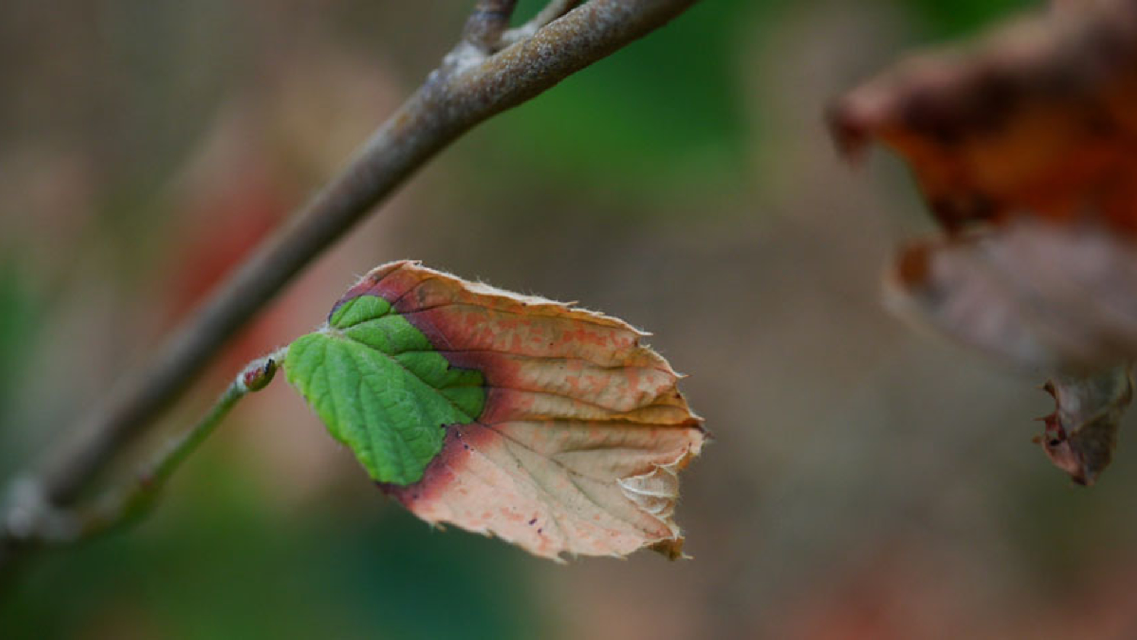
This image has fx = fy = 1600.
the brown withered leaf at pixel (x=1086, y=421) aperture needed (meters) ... 0.011
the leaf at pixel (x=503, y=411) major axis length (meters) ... 0.054
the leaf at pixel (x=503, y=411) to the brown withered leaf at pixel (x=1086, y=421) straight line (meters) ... 0.076
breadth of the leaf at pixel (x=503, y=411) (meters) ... 0.032
